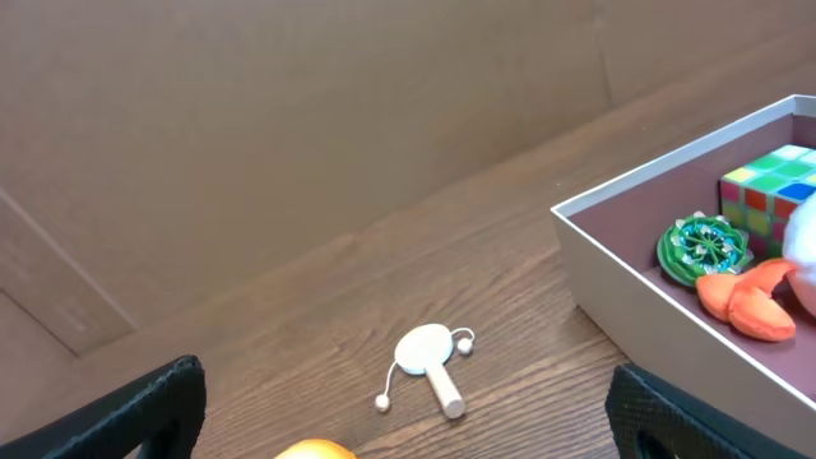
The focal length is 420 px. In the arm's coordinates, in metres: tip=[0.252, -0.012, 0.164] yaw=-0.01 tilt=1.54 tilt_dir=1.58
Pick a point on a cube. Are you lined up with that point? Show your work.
Cube: at (766, 186)
Spot straight below the gripper: below the image
Error right in the image ≈ 0.210 m
Error up in the image ≈ 0.188 m
Image right, in the arm's axes = (cos(yaw), sin(yaw)) = (cos(-0.01), sin(-0.01)) = (1.000, -0.010)
Image up, in the arm's axes = (-sin(yaw), cos(yaw)) = (0.010, 1.000)
Move = error right × image right + error up × image up = 0.210 × (1.000, -0.010) + 0.188 × (0.010, 1.000) = (0.212, 0.186) m
Target = tip + move = (0.252, -0.012) + (0.212, 0.186) = (0.464, 0.174) m
Distance to move = √(0.212² + 0.186²) = 0.282 m
Lined up (within 0.02 m)? 0.282 ≥ 0.02, so no
